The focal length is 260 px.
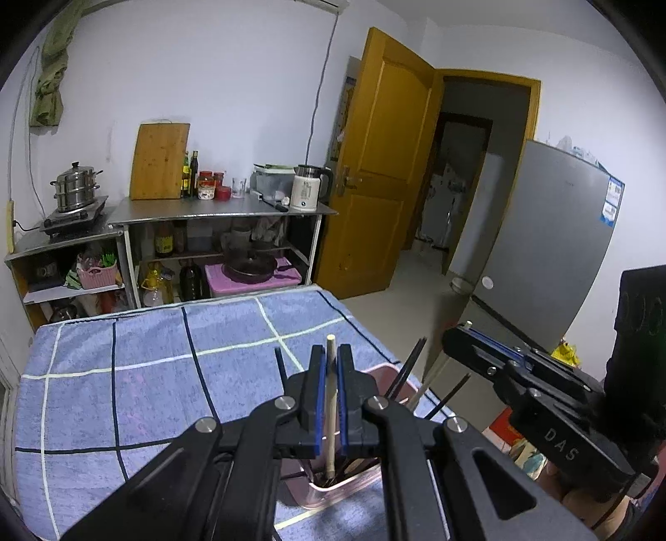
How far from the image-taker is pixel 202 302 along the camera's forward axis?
50.3 cm

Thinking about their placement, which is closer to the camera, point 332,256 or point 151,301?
point 151,301

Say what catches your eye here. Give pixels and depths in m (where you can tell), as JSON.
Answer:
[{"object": "pink bin", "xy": [350, 486]}, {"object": "blue checked cloth", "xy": [124, 374], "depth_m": 0.307}, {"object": "door", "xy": [373, 162], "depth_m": 1.465}, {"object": "grey fridge", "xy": [536, 250], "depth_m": 0.768}]

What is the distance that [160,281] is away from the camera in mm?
1265

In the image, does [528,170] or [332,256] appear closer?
[528,170]

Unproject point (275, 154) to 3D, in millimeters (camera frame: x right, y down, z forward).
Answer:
(-341, -839, 1453)

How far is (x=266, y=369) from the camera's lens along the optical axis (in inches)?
16.25

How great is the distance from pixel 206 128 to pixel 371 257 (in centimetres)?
146.1

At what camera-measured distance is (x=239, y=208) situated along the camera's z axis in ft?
3.851

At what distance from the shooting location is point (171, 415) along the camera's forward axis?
28.3 centimetres

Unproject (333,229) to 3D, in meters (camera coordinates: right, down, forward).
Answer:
(0.026, -0.352, 1.560)

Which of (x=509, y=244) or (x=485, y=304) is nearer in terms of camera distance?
(x=509, y=244)

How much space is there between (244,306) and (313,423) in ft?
1.619

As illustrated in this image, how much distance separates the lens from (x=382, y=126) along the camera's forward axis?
1349 mm

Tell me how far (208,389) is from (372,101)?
1.584m

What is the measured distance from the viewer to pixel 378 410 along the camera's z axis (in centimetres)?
7.3

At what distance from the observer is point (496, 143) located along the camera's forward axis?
203.1cm

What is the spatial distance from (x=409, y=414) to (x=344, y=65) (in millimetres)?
1995
